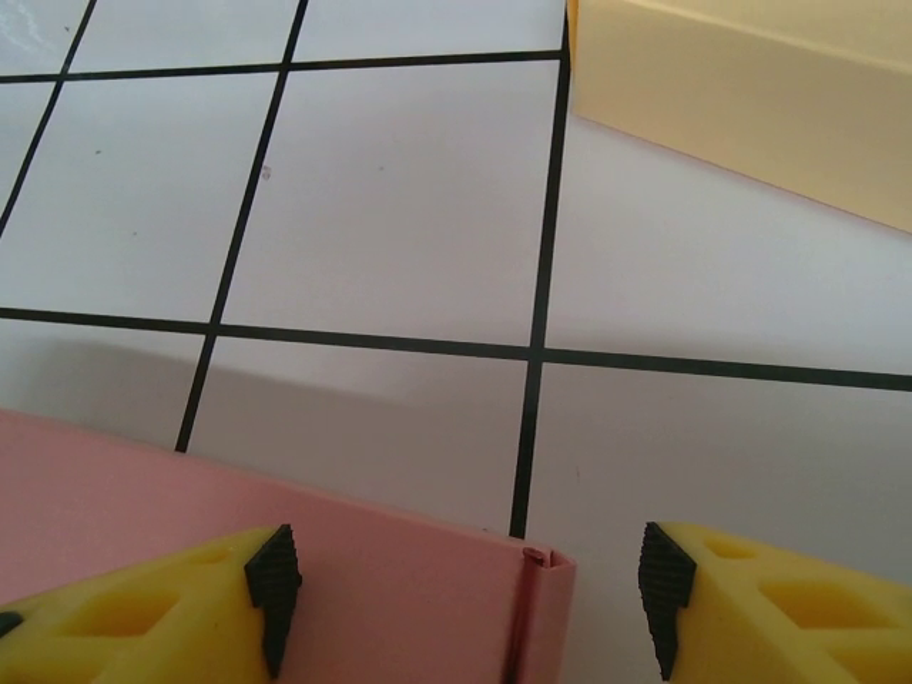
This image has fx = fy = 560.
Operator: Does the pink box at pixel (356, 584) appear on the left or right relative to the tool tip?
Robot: left
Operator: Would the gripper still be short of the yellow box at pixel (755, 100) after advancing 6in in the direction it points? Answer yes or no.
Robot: no
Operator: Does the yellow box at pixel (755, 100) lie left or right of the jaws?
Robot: right
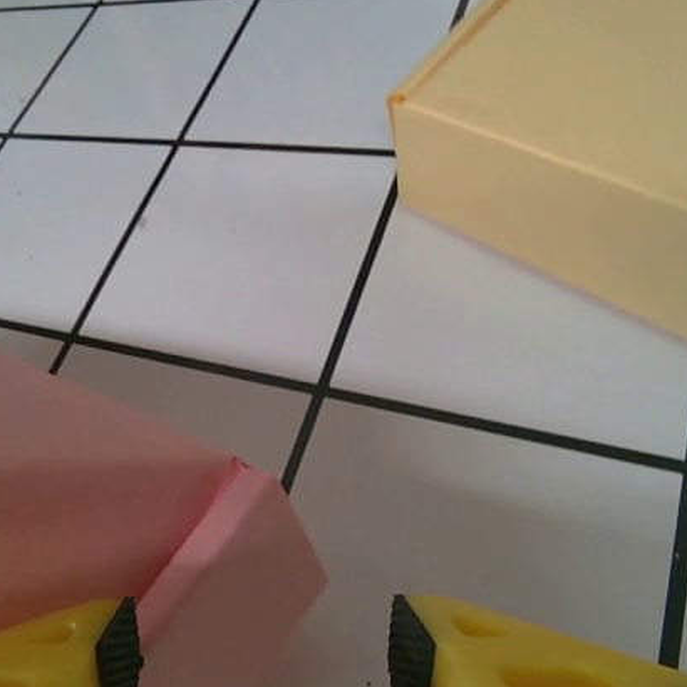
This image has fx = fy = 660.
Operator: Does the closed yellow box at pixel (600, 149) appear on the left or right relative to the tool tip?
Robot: right
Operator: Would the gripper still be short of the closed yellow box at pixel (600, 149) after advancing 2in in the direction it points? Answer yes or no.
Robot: yes
